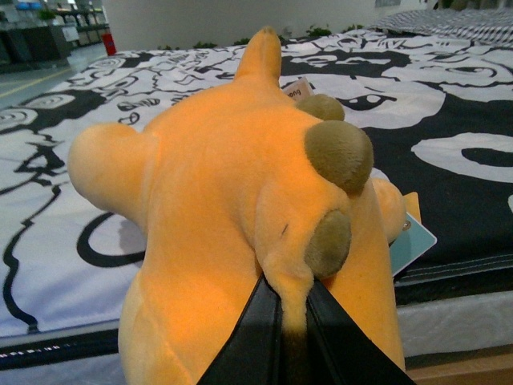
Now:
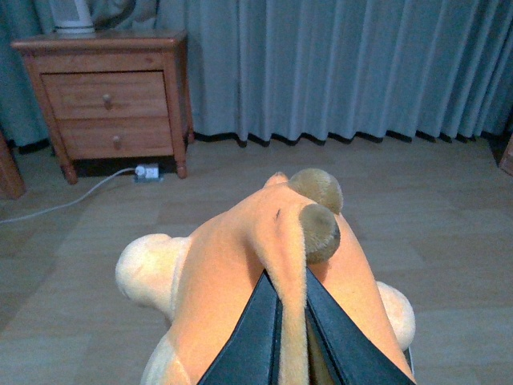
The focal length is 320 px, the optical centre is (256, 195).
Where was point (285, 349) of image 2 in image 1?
moved
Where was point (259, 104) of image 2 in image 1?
hidden
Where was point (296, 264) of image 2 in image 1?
moved
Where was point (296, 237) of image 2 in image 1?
moved
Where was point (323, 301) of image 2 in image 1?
on the gripper
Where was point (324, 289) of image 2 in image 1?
on the gripper
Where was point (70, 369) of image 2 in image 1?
out of view
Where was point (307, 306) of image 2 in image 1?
on the gripper
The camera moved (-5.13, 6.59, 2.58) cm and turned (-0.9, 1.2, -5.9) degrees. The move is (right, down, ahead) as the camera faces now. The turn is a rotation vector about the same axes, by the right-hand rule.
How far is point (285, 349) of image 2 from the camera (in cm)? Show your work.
Same point in image 1: it moved, so can't triangulate
Depth by eye: about 7.2 cm
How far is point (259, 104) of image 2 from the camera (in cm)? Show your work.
Same point in image 1: hidden, so can't triangulate
Depth by eye: about 143.3 cm
